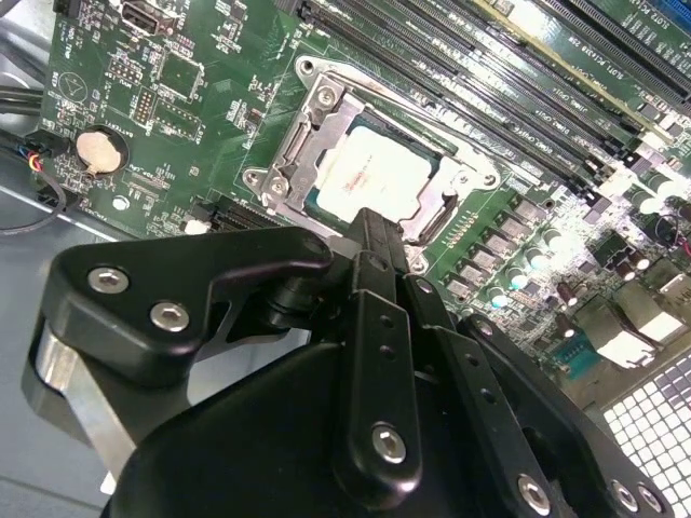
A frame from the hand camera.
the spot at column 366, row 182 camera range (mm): 193
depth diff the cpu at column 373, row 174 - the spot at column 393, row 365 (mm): 108
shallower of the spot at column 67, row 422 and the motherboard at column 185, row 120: spot at column 67, row 422
